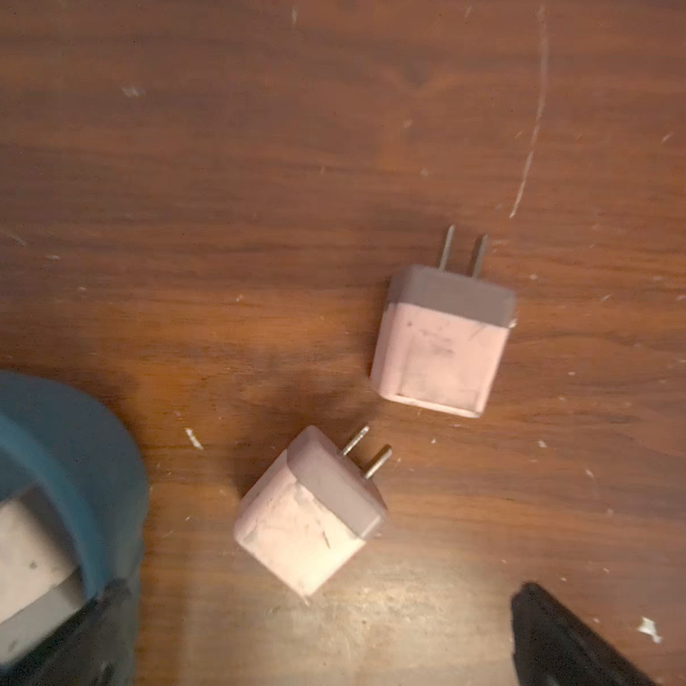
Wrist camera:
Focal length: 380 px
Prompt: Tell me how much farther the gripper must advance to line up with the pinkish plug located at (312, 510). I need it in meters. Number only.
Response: 0.034

